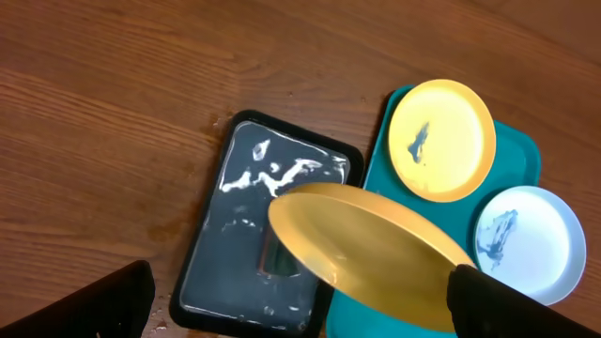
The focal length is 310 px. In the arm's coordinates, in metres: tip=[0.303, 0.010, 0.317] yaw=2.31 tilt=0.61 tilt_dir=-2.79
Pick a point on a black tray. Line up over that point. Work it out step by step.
Black tray: at (235, 234)
Where the gripper would land: (237, 218)
Error right in the image ≈ -0.003 m
Error up in the image ≈ -0.021 m
Image right, in the arm's axes = (cos(yaw), sin(yaw)) = (cos(2.31), sin(2.31)) = (-0.674, 0.739)
Image up, in the arm's axes = (-sin(yaw), cos(yaw)) = (-0.739, -0.674)
Move = error right × image right + error up × image up = -0.003 × (-0.674, 0.739) + (-0.021) × (-0.739, -0.674) = (0.018, 0.012) m
New position = tip + move = (0.303, 0.010) + (0.018, 0.012) = (0.321, 0.022) m
Distance to move = √(0.018² + 0.012²) = 0.022 m
Lined up before moving (within 0.02 m)? 0.022 ≥ 0.02, so no
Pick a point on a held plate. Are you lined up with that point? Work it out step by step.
Held plate: at (377, 253)
Where the gripper would land: (237, 218)
Error right in the image ≈ 0.111 m
Error up in the image ≈ -0.022 m
Image right, in the arm's axes = (cos(yaw), sin(yaw)) = (cos(2.31), sin(2.31)) = (-0.674, 0.739)
Image up, in the arm's axes = (-sin(yaw), cos(yaw)) = (-0.739, -0.674)
Move = error right × image right + error up × image up = 0.111 × (-0.674, 0.739) + (-0.022) × (-0.739, -0.674) = (-0.059, 0.097) m
New position = tip + move = (0.303, 0.010) + (-0.059, 0.097) = (0.244, 0.107) m
Distance to move = √((-0.059)² + 0.097²) = 0.114 m
Lined up (within 0.02 m)? 0.114 ≥ 0.02, so no
